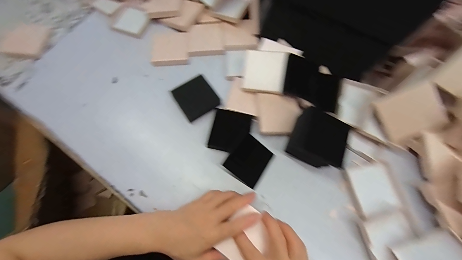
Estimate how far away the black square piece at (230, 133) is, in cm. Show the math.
Edge pixels: (235, 111), (225, 151)
Physical span ≈ 7.5 cm
Span in the image = √((235 - 225)² + (151 - 111)²) = 41 px
Focal length ≈ 210 px
Distance = focal length · physical span / span in the image = 210 · 7.5 / 41 = 38.4 cm
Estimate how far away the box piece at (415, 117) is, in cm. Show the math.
Edge pixels: (381, 127), (441, 100)
Physical span ≈ 10.5 cm
Span in the image = √((441 - 381)² + (127 - 100)²) = 66 px
Distance = focal length · physical span / span in the image = 210 · 10.5 / 66 = 33.4 cm
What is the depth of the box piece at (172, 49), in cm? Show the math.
Edge pixels: (151, 52), (187, 52)
Physical span ≈ 7.7 cm
Span in the image = 187 - 151 = 36 px
Distance = focal length · physical span / span in the image = 210 · 7.7 / 36 = 44.9 cm
